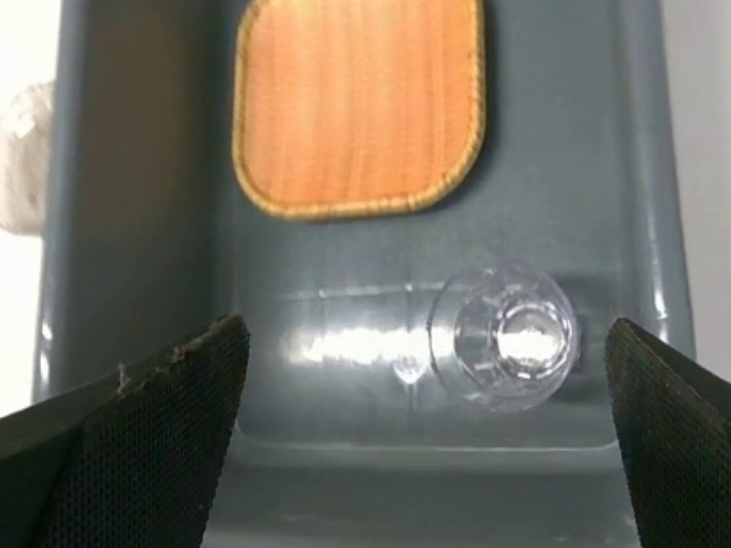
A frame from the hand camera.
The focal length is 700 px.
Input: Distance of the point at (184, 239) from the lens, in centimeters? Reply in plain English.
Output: The estimated depth of the point at (184, 239) from the camera is 54 cm.
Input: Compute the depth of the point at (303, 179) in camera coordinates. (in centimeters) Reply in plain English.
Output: Looking through the camera, the point at (303, 179) is about 52 cm away.
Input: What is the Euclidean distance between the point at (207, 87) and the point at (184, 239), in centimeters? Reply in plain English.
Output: The estimated distance from the point at (184, 239) to the point at (207, 87) is 13 cm.
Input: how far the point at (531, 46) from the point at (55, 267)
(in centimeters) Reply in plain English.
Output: The segment joining the point at (531, 46) and the point at (55, 267) has a length of 34 cm.
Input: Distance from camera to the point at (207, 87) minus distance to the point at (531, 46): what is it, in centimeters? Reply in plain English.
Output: The depth gap between the point at (531, 46) and the farther point at (207, 87) is 10 cm.
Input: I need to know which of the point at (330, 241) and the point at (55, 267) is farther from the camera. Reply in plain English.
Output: Measured from the camera, the farther of the point at (330, 241) and the point at (55, 267) is the point at (330, 241).
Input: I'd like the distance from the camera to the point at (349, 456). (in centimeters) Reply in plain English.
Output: The camera sees the point at (349, 456) at a depth of 49 cm.
